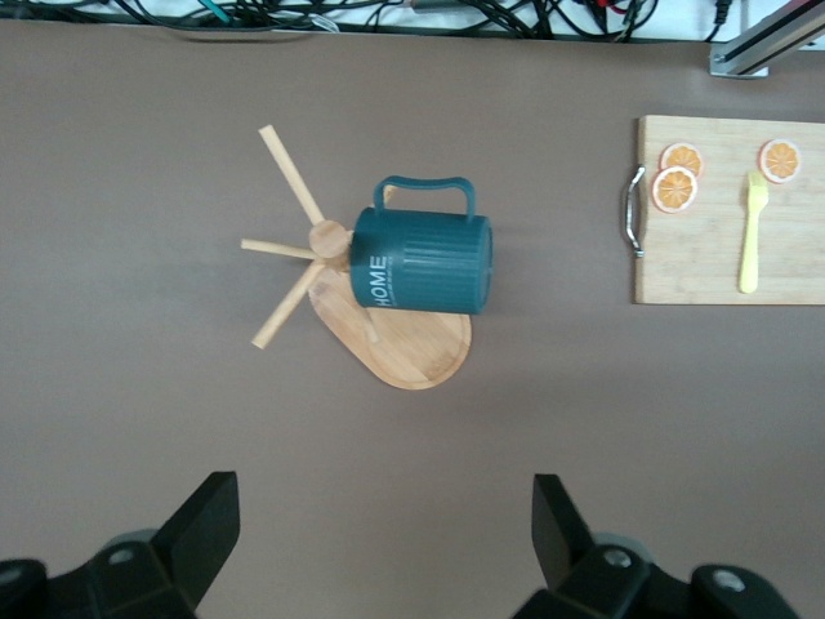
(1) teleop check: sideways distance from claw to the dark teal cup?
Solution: Right by 1.6 cm
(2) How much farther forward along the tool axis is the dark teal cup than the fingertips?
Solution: Roughly 20.3 cm
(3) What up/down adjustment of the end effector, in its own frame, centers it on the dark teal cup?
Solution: Up by 8.2 cm
